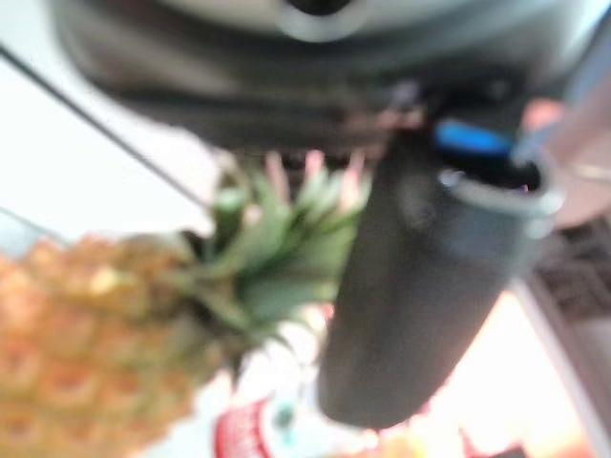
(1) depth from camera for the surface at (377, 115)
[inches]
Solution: 2.0 inches
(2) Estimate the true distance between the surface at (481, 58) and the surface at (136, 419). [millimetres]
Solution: 114 millimetres
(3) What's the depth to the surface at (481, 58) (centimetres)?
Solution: 4.2 centimetres
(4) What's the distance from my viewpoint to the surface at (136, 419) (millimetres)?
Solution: 81 millimetres
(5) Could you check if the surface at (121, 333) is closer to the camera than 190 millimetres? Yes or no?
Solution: yes
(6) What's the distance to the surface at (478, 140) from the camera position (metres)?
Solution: 0.045 metres
